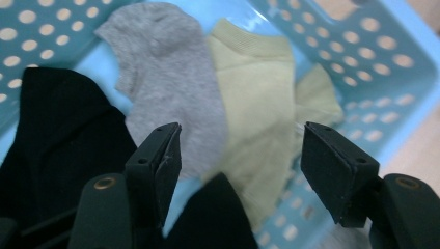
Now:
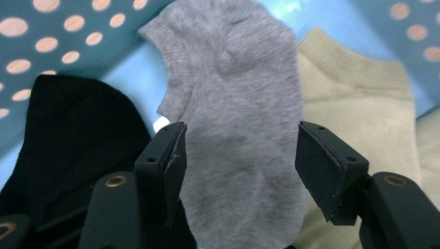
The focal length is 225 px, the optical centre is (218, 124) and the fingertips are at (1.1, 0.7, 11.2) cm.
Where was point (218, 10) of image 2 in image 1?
[149, 13]
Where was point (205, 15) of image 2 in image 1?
[139, 16]
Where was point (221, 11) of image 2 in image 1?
[151, 13]
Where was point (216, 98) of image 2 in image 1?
[153, 72]
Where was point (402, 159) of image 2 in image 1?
[284, 99]
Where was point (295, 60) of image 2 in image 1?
[203, 41]
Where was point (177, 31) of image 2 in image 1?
[120, 29]
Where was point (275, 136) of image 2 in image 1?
[197, 94]
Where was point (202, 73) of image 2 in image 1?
[142, 57]
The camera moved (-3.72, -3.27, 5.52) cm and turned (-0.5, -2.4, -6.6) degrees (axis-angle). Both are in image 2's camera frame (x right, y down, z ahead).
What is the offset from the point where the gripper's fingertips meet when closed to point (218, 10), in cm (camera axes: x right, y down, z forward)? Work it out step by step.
Match in image 1: (149, 13)
Lens distortion: small
With the camera's turn undone = (149, 13) rotated by (0.5, 2.4, 6.6) degrees = (172, 5)
Parallax in x = 172 - 218 = -46 px
Pixels from centre = 172 - 218 = -46 px
Depth = (focal length * move right - pixels from centre * move ahead) / parallax = (225 * (-3.72) - (-46) * 5.52) / (-46) = (-837 - (-253.92)) / (-46) = -583.08 / (-46) = 12.7 cm
Right of the camera = (x - centre x) * depth / focal length = (218 - 218) * 12.7 / 225 = 0.0 cm
Down from the camera = (y - centre y) * depth / focal length = (10 - 124) * 12.7 / 225 = -6.4 cm
Offset = (right, down, depth) - fingertips = (0.0, -6.4, 12.7) - (1.1, 0.7, 11.2) = (-1.1, -7.1, 1.5) cm
Between the fingers? no
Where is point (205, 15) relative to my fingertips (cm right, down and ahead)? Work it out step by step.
Match in image 1: (139, 16)
Lens distortion: small
With the camera's turn undone = (139, 16) rotated by (0.5, 2.4, 6.6) degrees = (162, 7)
Parallax in x = 162 - 205 = -43 px
Pixels from centre = 162 - 218 = -56 px
Depth = (focal length * move right - pixels from centre * move ahead) / parallax = (225 * (-3.72) - (-56) * 5.52) / (-43) = (-837 - (-309.12)) / (-43) = -527.88 / (-43) = 12.3 cm
Right of the camera = (x - centre x) * depth / focal length = (205 - 218) * 12.3 / 225 = -0.7 cm
Down from the camera = (y - centre y) * depth / focal length = (15 - 124) * 12.3 / 225 = -6.0 cm
Offset = (right, down, depth) - fingertips = (-0.7, -6.0, 12.3) - (1.1, 0.7, 11.2) = (-1.8, -6.7, 1.1) cm
Between the fingers? no
